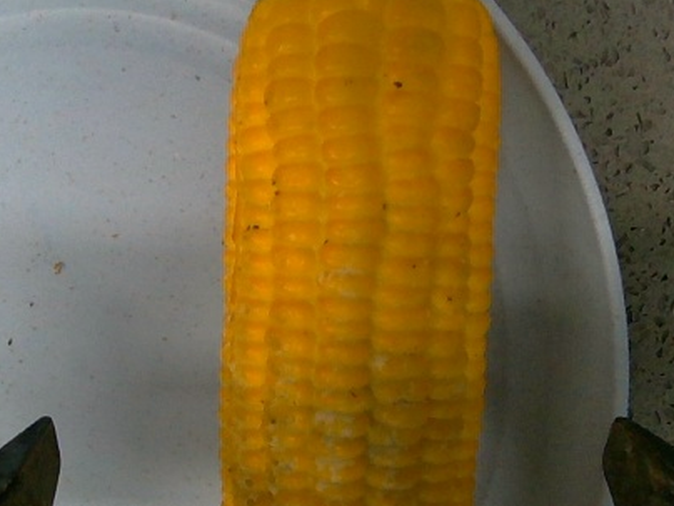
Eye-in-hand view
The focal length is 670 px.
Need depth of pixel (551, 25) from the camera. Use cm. ~16.0 cm
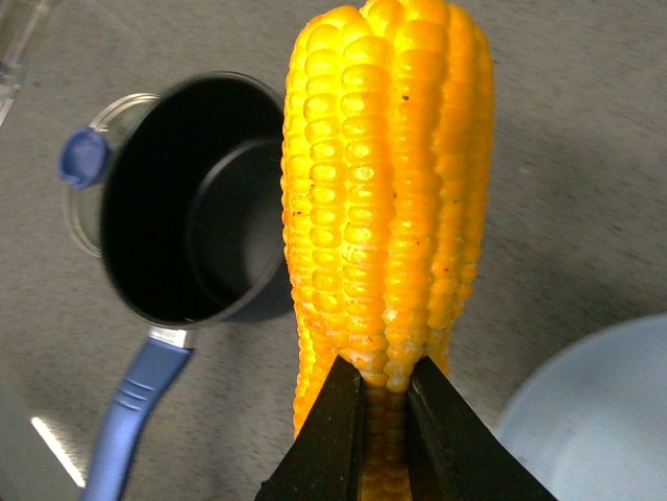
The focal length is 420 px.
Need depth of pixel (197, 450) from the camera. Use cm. ~34.1 cm
